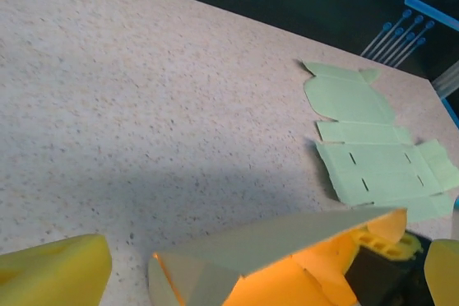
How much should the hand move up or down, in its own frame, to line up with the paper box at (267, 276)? 0.19 metres down
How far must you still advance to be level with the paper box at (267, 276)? 0.15 metres
